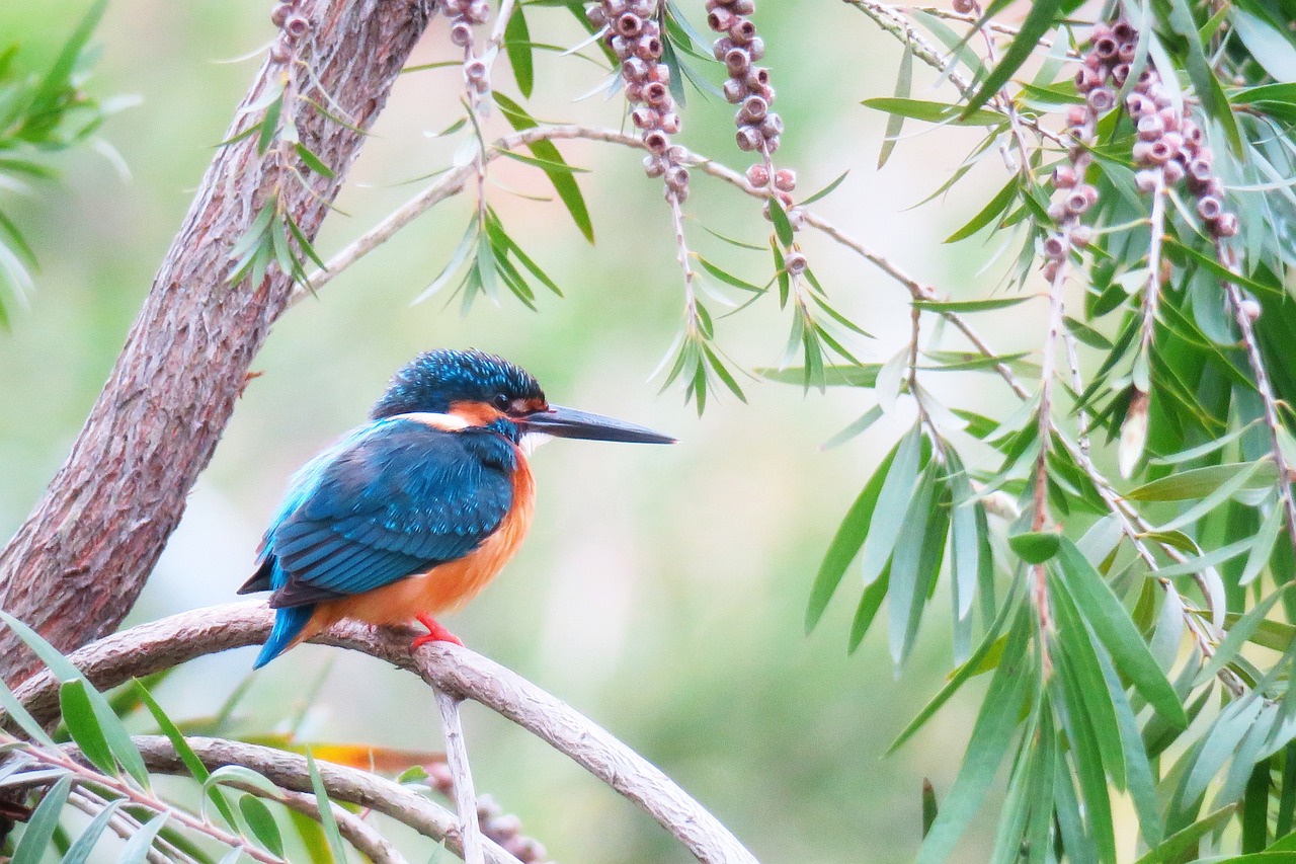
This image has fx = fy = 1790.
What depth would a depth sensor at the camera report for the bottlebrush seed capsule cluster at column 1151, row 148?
44.0 cm

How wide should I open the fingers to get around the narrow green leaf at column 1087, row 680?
1.0 cm

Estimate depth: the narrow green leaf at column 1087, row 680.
45.9 cm

